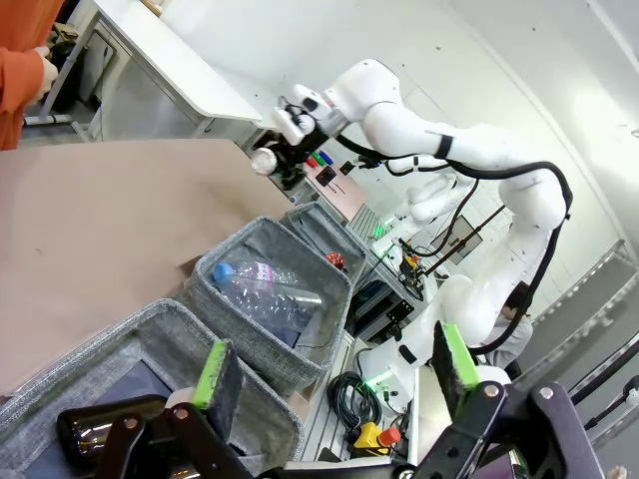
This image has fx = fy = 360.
Between the surface at (211, 27) and the Bottle basket seen at (261, 400), how far is it in centimeters? No need to be exact. Spell it out. Answer: Two hundred twenty centimetres.
More than 200 centimetres between the camera and the surface at (599, 416)? Answer: Nope.
Report the depth value at the Bottle basket seen at (261, 400). Give it in centimeters. No need to be exact. Spell it out. Answer: Thirty-eight centimetres.
Distance from camera: which is greater, the surface at (134, 35) or the surface at (203, 183)? Answer: The surface at (134, 35).
Estimate the camera's range to the surface at (177, 212). Give it in centimeters. No need to be exact. Spell it out. Answer: Sixty-three centimetres.
Say the depth of the surface at (211, 27). Give it in centimeters. No need to be exact. Spell it out. Answer: One hundred eighty-six centimetres.
200 centimetres — is the surface at (483, 293) closer than that to the camera? Answer: Yep.
